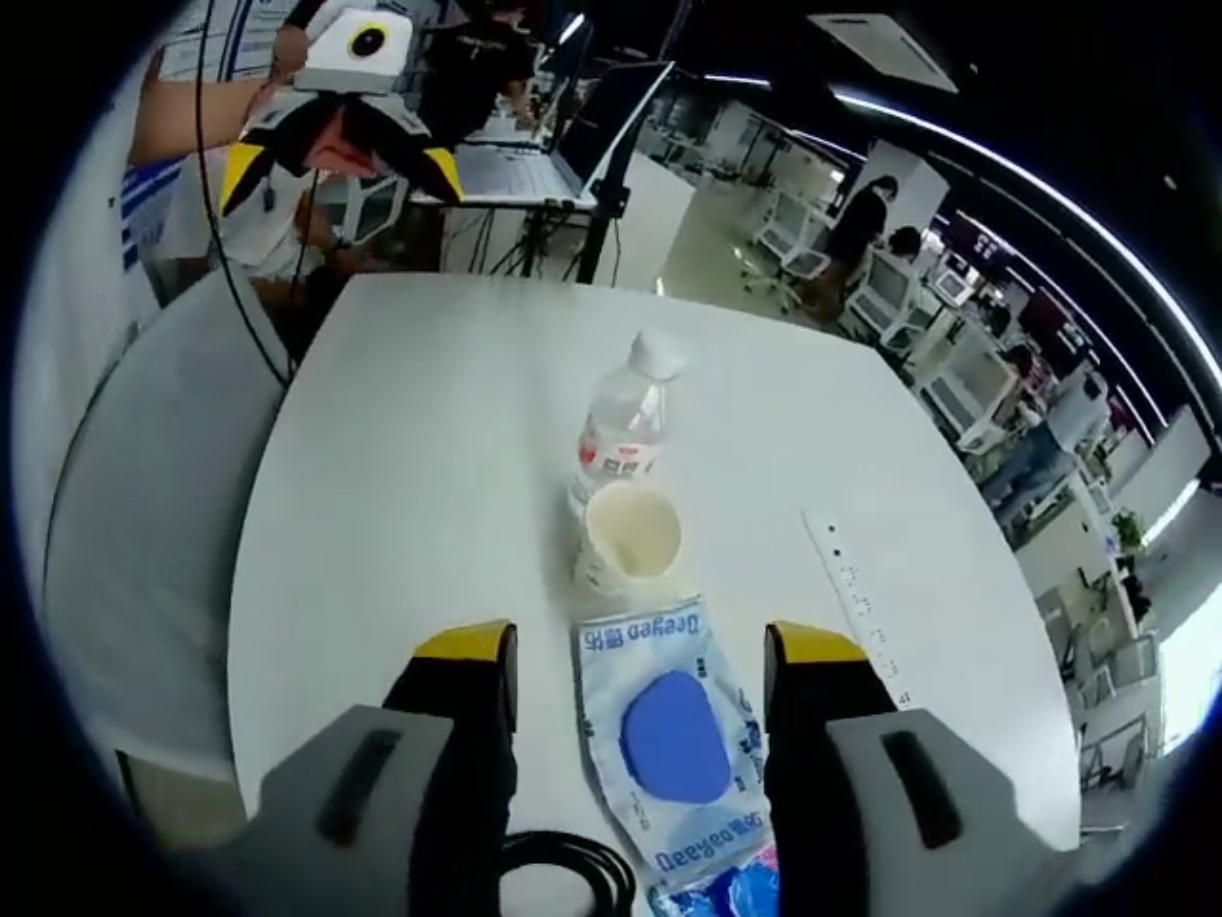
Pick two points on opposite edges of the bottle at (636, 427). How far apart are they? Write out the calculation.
Actual size: about 5.3 cm
Edges: (589, 413), (664, 436)
Size in the image = sqrt((664 - 589)^2 + (436 - 413)^2) = 78 px
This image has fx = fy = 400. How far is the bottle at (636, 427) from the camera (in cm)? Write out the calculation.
Distance from the camera = focal length * actual size / size in the image = 400 * 5.3 / 78 = 27.2 cm
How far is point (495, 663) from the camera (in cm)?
8.0
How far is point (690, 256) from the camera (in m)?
3.248
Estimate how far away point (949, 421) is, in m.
1.825
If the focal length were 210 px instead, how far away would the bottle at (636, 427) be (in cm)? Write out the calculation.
Distance from the camera = focal length * actual size / size in the image = 210 * 5.3 / 78 = 14.3 cm
